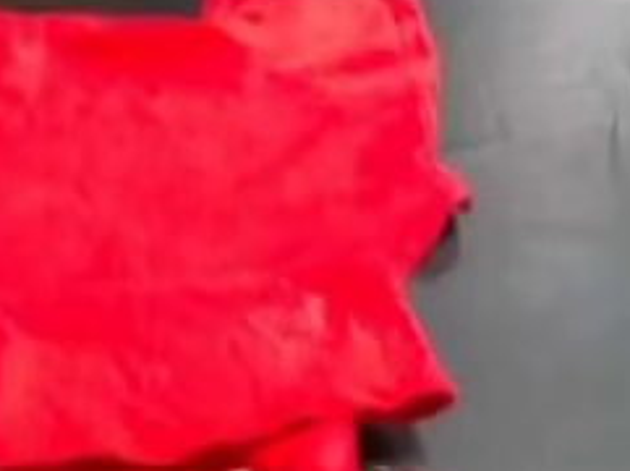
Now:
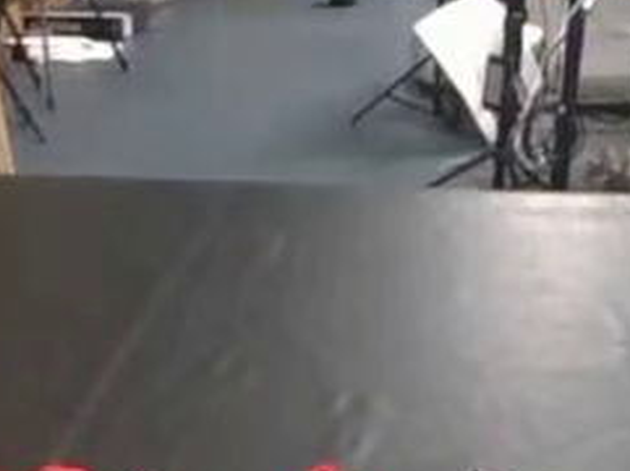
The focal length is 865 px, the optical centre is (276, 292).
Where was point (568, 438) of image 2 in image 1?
[532, 138]
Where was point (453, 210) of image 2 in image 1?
out of view
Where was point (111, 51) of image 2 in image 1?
out of view
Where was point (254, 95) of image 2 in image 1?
out of view
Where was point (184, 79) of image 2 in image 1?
out of view
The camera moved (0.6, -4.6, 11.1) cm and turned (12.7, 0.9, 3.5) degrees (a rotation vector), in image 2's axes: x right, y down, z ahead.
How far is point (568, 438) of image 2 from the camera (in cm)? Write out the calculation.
Same point in image 1: (532, 138)
Lens distortion: small
With the camera's turn undone = (532, 138) rotated by (-12.7, -0.9, -3.5) degrees = (509, 317)
Parallax in y = 317 - 438 = -121 px
Pixels from centre = 317 - 292 = 25 px
Depth = (focal length * move down - pixels from centre * move ahead) / parallax = (865 * (-4.6) - 25 * 11.1) / (-121) = (-3979 - 277.5) / (-121) = -4256.5 / (-121) = 35.2 cm
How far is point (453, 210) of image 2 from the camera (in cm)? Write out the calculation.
Same point in image 1: out of view, so can't triangulate
Estimated depth: about 55.6 cm
